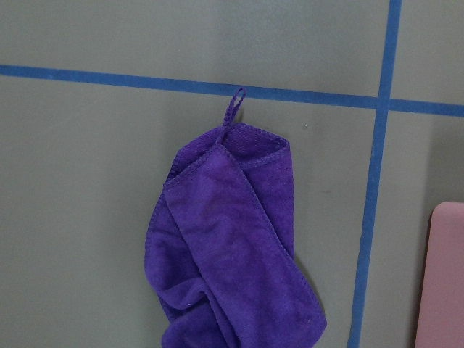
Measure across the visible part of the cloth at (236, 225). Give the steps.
Real size ≈ 12.6 cm
Opposite edges: (146, 245), (292, 214)
Size in pixels = √((292 - 146)² + (245 - 214)²) = 149 px
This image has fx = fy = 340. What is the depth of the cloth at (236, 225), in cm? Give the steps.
Depth = focal length × real size / size in pixels = 340 × 12.6 / 149 = 28.8 cm
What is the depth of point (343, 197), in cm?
28.5
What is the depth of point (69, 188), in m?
0.297
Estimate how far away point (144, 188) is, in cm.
29.5
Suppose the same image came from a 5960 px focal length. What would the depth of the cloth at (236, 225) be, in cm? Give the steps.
Depth = focal length × real size / size in pixels = 5960 × 12.6 / 149 = 504.0 cm
